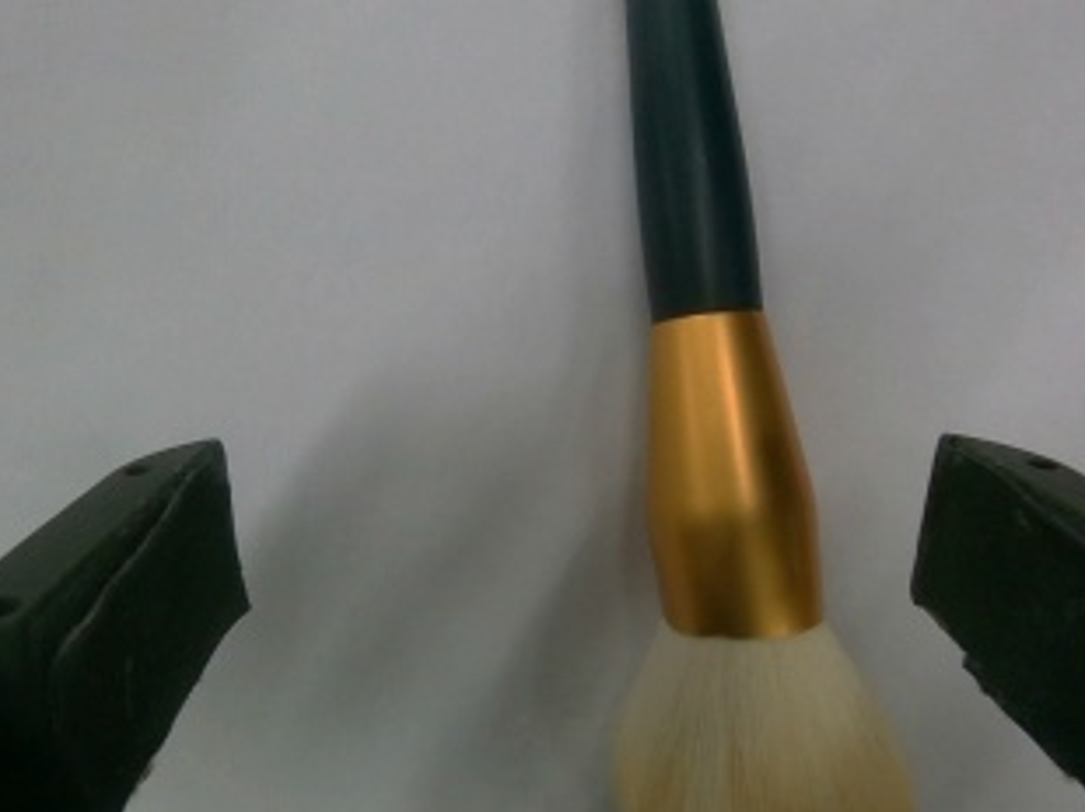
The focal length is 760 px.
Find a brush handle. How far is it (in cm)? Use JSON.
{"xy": [687, 138], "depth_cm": 11.2}
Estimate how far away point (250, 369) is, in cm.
12.7
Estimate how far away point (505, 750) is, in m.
0.134
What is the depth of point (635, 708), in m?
0.115
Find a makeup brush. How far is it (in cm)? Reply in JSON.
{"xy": [754, 757], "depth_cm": 10.0}
